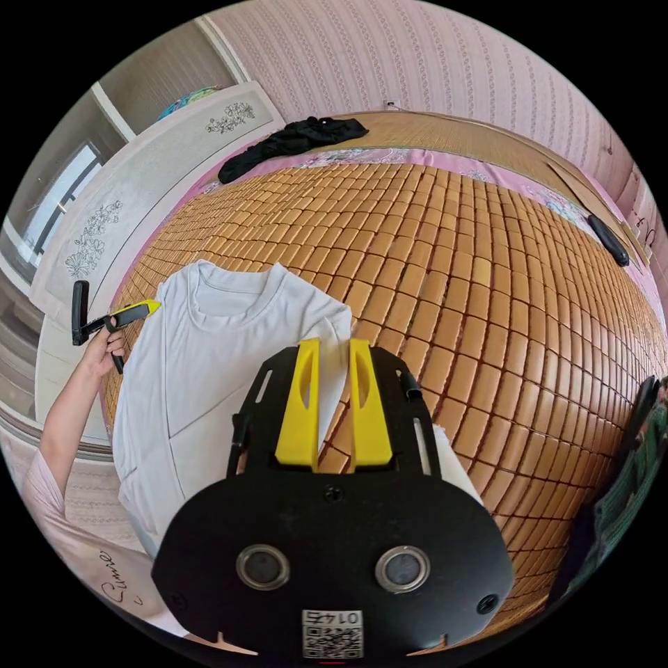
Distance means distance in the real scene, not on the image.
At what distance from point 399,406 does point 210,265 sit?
346mm

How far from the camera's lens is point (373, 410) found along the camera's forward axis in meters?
0.07

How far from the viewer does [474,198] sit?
215mm

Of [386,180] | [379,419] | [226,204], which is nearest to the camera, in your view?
[379,419]

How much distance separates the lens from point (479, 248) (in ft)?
0.59

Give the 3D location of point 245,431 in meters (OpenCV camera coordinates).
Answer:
(-0.033, 0.034, 0.065)

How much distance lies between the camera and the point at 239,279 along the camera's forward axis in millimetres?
250

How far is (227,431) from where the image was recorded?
17.9 centimetres

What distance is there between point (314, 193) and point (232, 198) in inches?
12.14

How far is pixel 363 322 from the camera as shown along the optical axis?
186 mm

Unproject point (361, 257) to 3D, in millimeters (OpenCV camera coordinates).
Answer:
(31, -96, 213)

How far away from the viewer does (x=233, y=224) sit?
33.2 centimetres

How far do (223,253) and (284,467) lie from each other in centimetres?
36.2

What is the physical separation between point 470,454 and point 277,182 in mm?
587

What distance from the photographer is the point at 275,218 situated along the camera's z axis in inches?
11.74

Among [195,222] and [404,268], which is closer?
[404,268]

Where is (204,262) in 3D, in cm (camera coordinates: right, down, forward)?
(-22.5, -13.3, 27.7)

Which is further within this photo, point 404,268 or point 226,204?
point 226,204

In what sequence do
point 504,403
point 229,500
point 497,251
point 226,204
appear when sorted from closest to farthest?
point 229,500 → point 504,403 → point 497,251 → point 226,204

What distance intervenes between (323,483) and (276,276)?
0.701 ft

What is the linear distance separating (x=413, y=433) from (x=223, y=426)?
0.20 m

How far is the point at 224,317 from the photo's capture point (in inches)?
9.21

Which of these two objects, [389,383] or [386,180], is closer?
[389,383]
